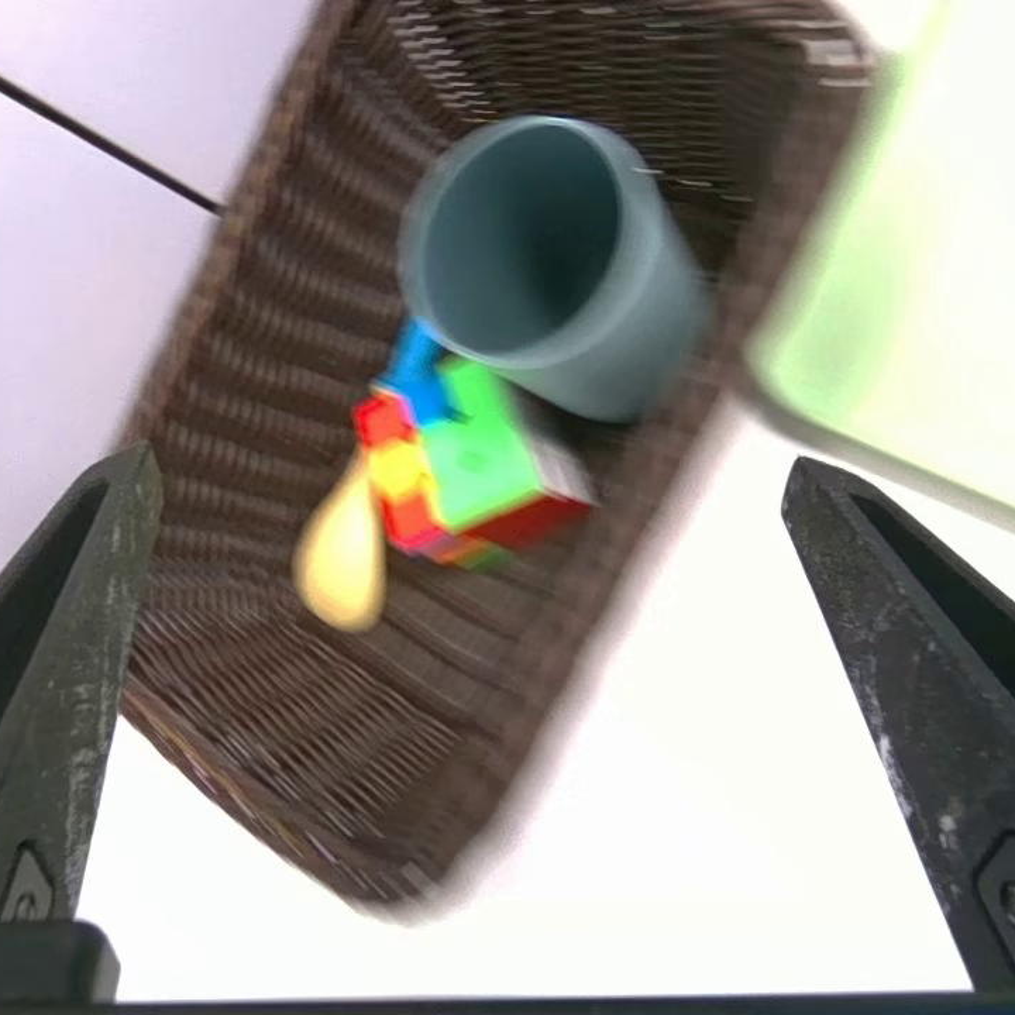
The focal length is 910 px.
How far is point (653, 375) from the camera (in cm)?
29.7
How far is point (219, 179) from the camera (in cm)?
34.0
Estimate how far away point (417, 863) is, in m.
0.272
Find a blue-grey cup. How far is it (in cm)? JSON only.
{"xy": [556, 286], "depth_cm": 34.5}
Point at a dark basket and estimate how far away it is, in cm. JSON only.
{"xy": [348, 735], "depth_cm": 34.5}
